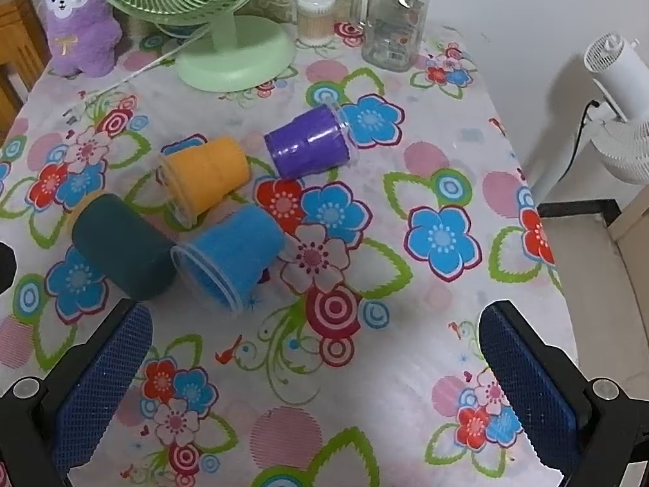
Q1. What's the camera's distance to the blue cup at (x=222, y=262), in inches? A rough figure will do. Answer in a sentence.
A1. From where the picture was taken, the blue cup at (x=222, y=262) is about 12 in away.

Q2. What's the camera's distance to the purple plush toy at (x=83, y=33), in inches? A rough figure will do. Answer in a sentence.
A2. From where the picture was taken, the purple plush toy at (x=83, y=33) is about 19 in away.

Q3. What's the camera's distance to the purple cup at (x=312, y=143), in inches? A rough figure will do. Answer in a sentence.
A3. From where the picture was taken, the purple cup at (x=312, y=143) is about 15 in away.

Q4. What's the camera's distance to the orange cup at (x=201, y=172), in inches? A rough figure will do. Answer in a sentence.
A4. From where the picture was taken, the orange cup at (x=201, y=172) is about 14 in away.

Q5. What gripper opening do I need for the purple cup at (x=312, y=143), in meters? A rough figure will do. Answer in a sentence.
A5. For the purple cup at (x=312, y=143), the width is 0.08 m.

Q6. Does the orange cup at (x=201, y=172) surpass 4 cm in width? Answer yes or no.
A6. Yes

